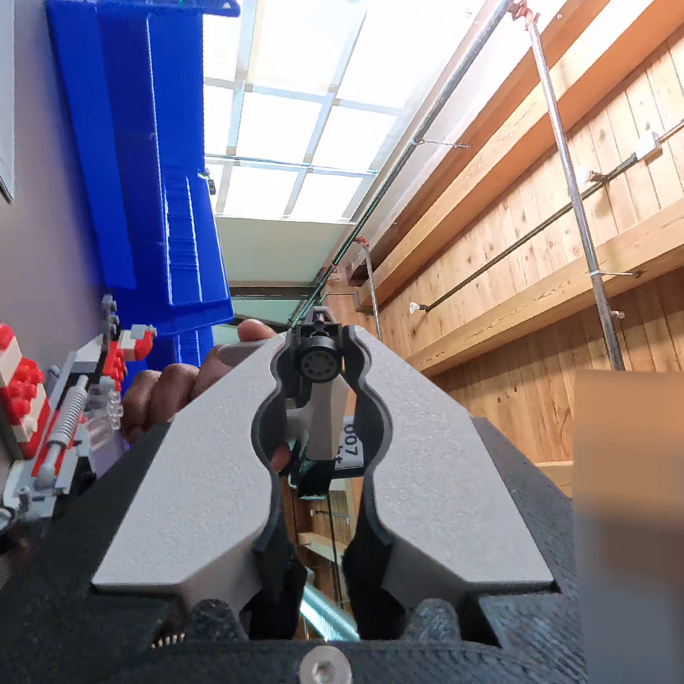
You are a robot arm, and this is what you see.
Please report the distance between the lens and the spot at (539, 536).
The estimated depth of the spot at (539, 536) from the camera is 2.7 inches.
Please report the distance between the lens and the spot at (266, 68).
The estimated depth of the spot at (266, 68) from the camera is 125.8 inches.
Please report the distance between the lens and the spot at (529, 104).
The estimated depth of the spot at (529, 104) from the camera is 123.5 inches.
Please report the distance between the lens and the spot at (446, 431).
The estimated depth of the spot at (446, 431) from the camera is 3.6 inches.
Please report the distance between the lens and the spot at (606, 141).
The estimated depth of the spot at (606, 141) from the camera is 116.7 inches.
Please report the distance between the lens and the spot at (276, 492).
The estimated depth of the spot at (276, 492) from the camera is 3.0 inches.
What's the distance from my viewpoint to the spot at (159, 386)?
By my estimate, the spot at (159, 386) is 9.8 inches from the camera.
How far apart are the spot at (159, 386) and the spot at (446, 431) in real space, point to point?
The straight-line distance between the spot at (159, 386) and the spot at (446, 431) is 8.0 inches.
